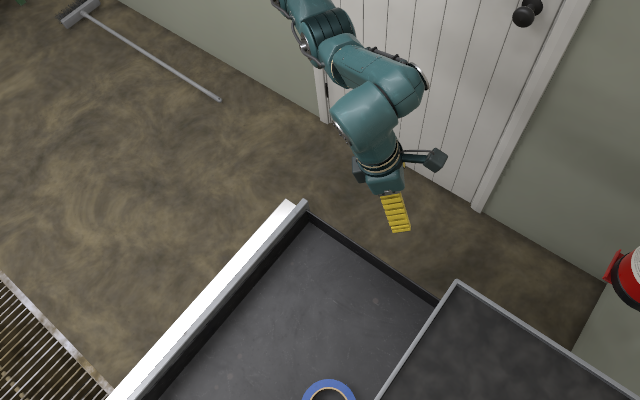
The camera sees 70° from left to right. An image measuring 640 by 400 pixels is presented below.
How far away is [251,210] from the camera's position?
6.902 feet

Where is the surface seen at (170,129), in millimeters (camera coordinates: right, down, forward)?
(-775, -365, 2365)

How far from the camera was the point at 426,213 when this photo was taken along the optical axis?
6.647 ft

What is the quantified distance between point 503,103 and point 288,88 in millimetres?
1158

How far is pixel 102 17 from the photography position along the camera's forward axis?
282.3 centimetres

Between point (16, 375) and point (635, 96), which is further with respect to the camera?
point (16, 375)

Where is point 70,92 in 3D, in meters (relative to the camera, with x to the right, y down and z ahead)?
(-1.392, -0.600, 2.546)

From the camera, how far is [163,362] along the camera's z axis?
2.956ft

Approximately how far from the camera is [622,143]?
1284mm

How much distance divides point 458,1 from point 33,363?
2.089 meters

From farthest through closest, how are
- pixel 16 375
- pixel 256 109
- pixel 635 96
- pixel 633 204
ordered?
pixel 256 109 > pixel 16 375 > pixel 633 204 > pixel 635 96

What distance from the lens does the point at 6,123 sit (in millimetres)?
2476

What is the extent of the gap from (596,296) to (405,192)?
0.862 meters

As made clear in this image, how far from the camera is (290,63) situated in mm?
2114

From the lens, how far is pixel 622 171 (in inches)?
53.42

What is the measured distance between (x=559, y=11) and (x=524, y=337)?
2.609 ft

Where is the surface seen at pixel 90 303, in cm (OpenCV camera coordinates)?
(-98.3, 44.3, 195.5)

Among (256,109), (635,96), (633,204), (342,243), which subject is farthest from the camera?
(256,109)

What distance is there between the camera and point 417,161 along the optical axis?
65.5 cm

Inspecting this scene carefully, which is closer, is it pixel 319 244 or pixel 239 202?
pixel 319 244

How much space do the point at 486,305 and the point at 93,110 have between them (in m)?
2.324

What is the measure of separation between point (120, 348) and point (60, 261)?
0.528 m

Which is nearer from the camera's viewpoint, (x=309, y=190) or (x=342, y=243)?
(x=342, y=243)
